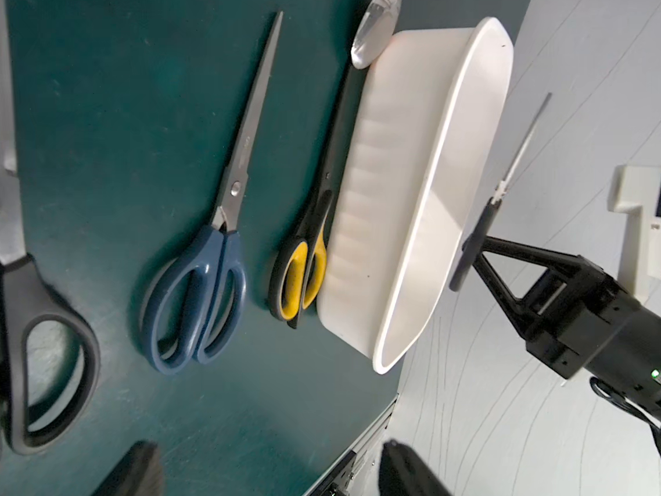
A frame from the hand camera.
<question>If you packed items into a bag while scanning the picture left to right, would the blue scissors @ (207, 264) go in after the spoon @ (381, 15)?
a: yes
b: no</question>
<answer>b: no</answer>
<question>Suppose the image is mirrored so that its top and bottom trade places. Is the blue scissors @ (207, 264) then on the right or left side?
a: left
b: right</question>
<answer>a: left</answer>
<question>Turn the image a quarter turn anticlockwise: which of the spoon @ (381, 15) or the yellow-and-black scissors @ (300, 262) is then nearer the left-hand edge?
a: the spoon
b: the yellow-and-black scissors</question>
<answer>a: the spoon</answer>
